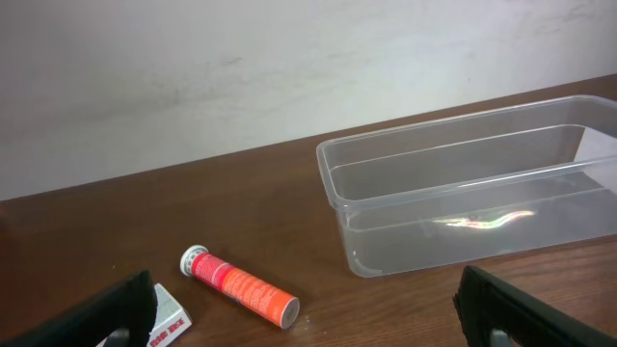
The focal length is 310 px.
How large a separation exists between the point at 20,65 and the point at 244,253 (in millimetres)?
503

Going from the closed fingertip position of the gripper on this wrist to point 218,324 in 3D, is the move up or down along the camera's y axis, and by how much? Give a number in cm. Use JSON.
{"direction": "down", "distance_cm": 10.3}

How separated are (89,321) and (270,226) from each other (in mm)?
333

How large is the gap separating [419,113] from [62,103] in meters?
0.669

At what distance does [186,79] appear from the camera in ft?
1.814

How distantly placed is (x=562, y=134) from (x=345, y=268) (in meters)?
0.287

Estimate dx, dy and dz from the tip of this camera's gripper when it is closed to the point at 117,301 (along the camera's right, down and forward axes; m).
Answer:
(-0.047, -0.002, -0.018)

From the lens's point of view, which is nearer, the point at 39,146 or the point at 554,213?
the point at 554,213

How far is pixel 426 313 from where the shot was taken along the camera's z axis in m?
0.261

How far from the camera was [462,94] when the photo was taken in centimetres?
63.8

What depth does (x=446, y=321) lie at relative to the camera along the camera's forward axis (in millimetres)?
252

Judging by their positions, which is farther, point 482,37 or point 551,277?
point 482,37

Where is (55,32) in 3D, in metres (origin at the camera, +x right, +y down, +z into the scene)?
(-0.407, -0.227, 0.494)

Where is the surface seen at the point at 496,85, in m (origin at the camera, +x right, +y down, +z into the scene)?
(0.382, -0.183, 0.638)

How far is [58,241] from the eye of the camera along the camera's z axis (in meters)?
0.448

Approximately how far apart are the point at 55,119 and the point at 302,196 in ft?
1.556

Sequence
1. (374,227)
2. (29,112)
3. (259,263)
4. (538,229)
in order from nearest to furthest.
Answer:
(374,227) < (538,229) < (259,263) < (29,112)

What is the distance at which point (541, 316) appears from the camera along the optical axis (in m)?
0.063

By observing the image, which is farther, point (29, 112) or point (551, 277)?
point (29, 112)

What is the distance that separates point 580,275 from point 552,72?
0.551 m

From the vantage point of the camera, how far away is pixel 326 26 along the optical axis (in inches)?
21.46

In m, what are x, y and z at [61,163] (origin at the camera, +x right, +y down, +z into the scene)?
(-0.474, -0.021, 0.590)

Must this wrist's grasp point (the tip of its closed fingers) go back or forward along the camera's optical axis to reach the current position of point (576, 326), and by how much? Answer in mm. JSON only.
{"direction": "back", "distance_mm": 35}

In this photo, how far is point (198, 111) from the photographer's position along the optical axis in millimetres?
581

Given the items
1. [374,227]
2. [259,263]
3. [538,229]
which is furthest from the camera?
[259,263]

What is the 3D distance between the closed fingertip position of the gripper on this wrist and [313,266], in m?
0.241

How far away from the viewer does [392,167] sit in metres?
0.349
